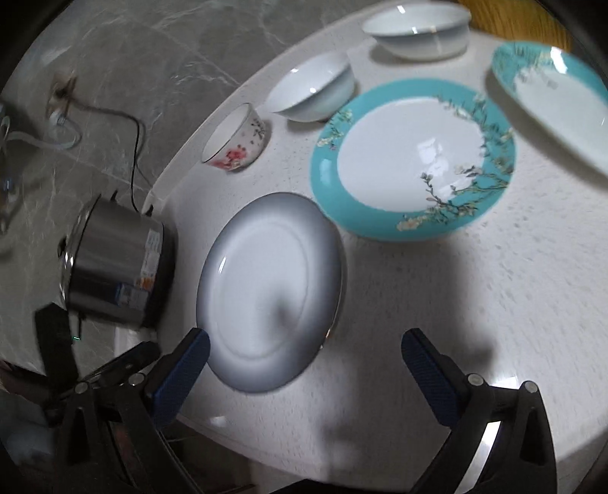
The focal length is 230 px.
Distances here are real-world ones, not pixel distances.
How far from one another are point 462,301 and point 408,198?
8.4 centimetres

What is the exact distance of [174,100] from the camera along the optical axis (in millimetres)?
376

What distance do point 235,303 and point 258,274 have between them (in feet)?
0.157

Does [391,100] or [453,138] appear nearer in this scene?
[453,138]

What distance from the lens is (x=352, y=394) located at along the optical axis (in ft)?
0.492

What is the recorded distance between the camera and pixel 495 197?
10.3 centimetres

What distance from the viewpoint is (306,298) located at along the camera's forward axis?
0.200 metres

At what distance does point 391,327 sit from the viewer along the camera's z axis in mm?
150

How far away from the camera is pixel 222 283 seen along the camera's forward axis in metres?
0.294

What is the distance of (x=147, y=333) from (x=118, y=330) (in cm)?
15.3

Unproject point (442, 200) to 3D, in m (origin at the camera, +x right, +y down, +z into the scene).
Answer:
(0.096, -0.042, 0.136)

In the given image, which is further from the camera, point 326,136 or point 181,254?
point 181,254

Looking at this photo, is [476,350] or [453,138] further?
[453,138]

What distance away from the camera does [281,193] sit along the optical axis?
0.851 feet

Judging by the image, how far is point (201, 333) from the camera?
9.6cm

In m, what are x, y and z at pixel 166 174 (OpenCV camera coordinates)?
(-0.402, -0.254, 0.565)

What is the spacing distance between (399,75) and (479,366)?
0.330 metres

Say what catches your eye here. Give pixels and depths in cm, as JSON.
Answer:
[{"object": "grey plate", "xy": [269, 288], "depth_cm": 23.7}]
